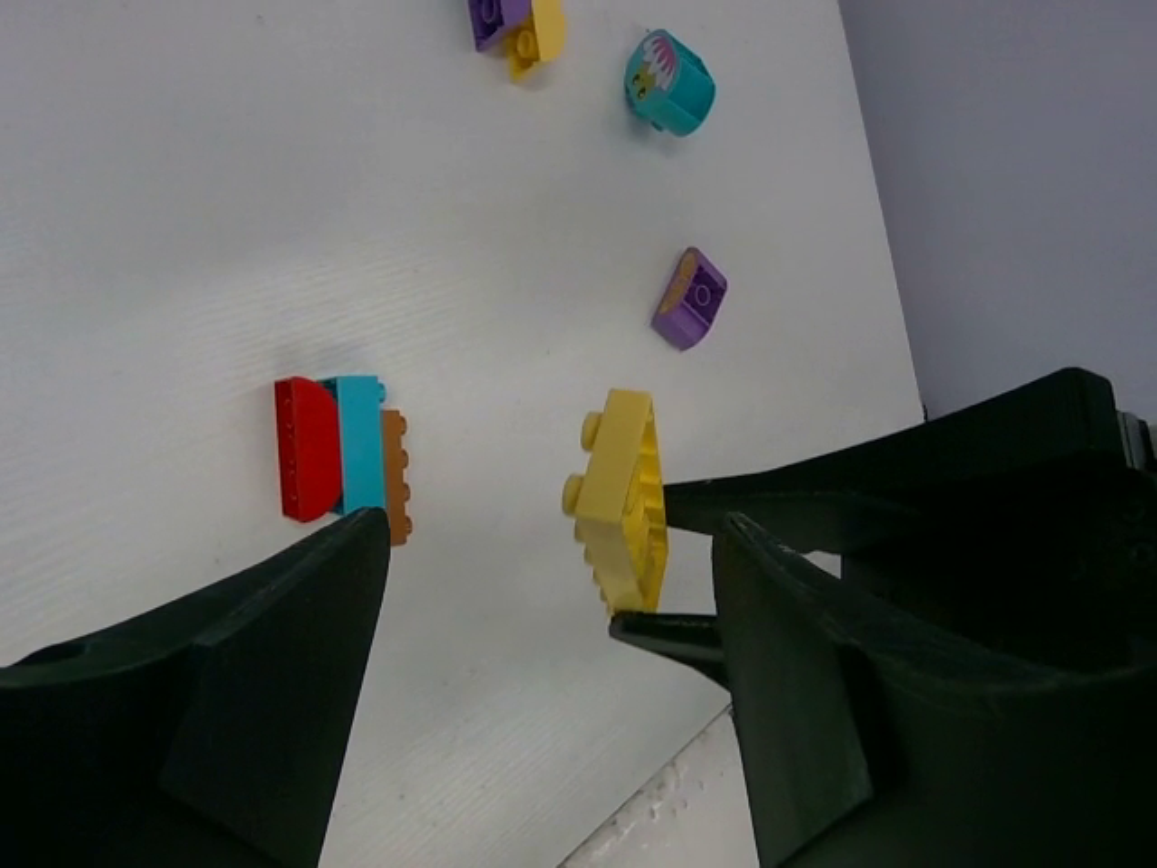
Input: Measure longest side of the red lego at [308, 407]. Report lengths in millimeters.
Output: around 61 millimeters
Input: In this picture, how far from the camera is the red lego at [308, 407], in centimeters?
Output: around 30.2 centimeters
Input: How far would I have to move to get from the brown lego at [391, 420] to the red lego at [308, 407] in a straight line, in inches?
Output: around 1.5 inches
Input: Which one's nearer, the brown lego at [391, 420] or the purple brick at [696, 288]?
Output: the brown lego
